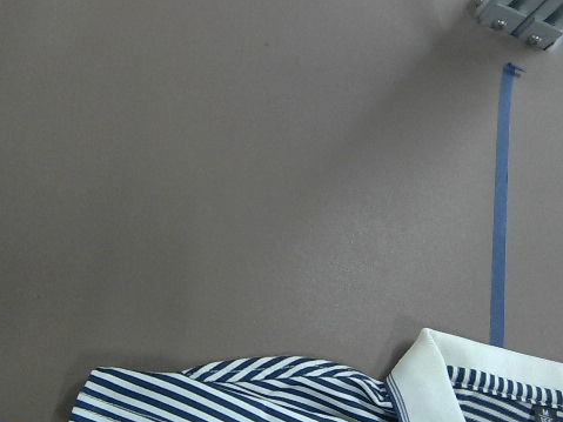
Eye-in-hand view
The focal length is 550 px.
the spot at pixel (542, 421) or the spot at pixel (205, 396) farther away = spot at pixel (542, 421)
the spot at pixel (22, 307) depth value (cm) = 26.5
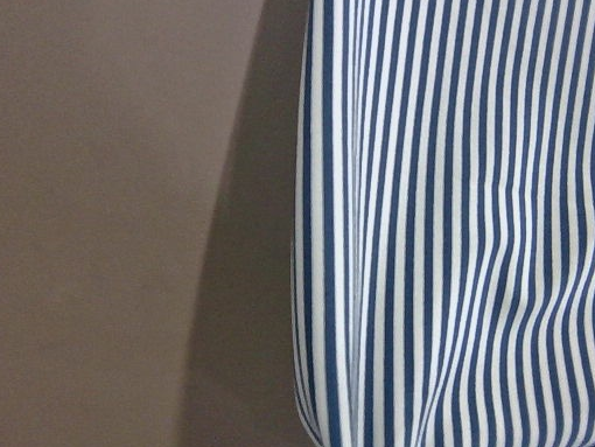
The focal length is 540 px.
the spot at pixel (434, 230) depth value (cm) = 20.1
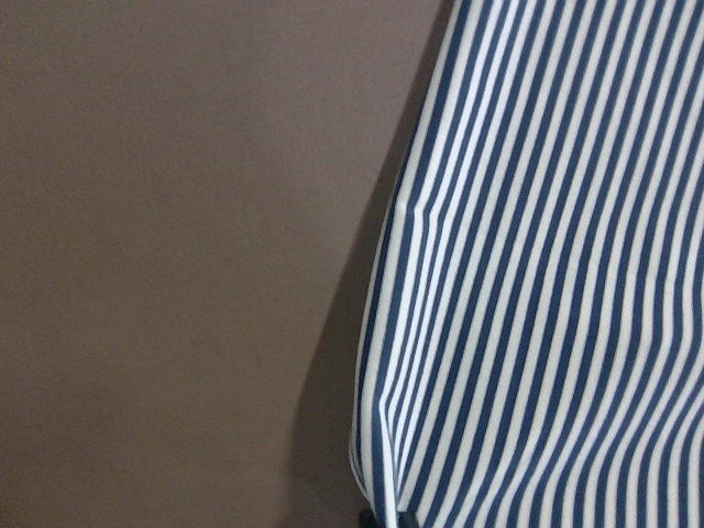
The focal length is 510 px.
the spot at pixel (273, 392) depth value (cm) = 16.1
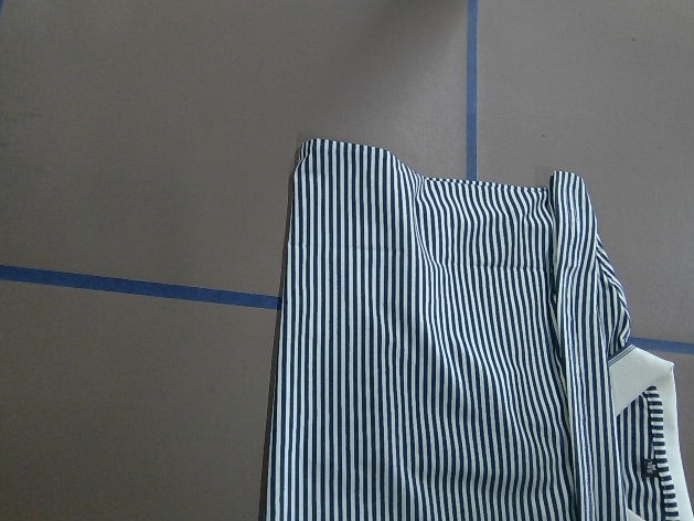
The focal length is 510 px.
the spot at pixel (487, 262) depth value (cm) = 43.5
